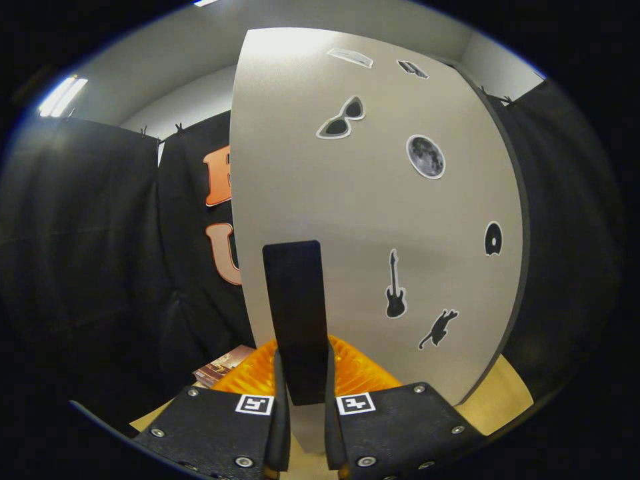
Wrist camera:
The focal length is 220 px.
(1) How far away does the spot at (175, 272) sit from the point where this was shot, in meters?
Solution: 0.94 m.
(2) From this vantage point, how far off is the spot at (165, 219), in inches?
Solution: 37 in.
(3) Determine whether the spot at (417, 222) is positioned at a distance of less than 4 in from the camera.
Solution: No.
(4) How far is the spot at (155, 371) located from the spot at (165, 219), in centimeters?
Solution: 91 cm.
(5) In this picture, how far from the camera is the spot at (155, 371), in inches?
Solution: 25 in.
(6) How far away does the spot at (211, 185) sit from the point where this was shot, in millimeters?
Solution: 938 mm.
